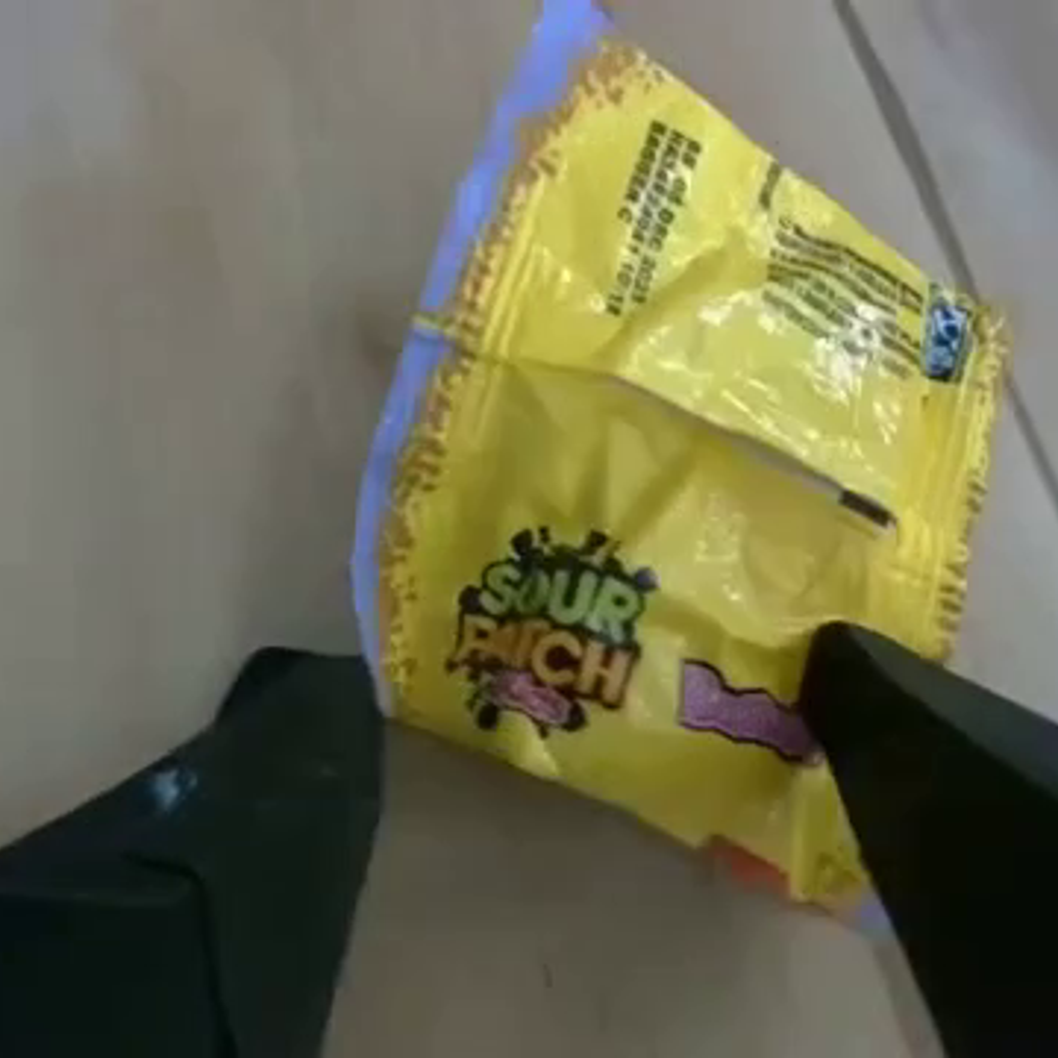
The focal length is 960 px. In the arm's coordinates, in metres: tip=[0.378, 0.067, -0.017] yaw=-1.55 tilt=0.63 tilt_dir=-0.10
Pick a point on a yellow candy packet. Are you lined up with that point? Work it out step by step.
Yellow candy packet: at (677, 465)
Where the gripper would land, going straight down: (631, 686)
Offset right in the image ≈ 0.000 m
Offset up in the image ≈ 0.018 m
Image right, in the arm's axes = (cos(yaw), sin(yaw)) = (cos(-1.55), sin(-1.55)) = (0.021, -1.000)
Image up, in the arm's axes = (-sin(yaw), cos(yaw)) = (1.000, 0.021)
Move = offset right × image right + offset up × image up = 0.000 × (0.021, -1.000) + 0.018 × (1.000, 0.021) = (0.018, 0.000) m
Goal = tip + move = (0.378, 0.067) + (0.018, 0.000) = (0.396, 0.067) m
Distance to move = √(0.018² + 0.000²) = 0.018 m
Lined up (within 0.02 m)? 0.018 < 0.02, so yes
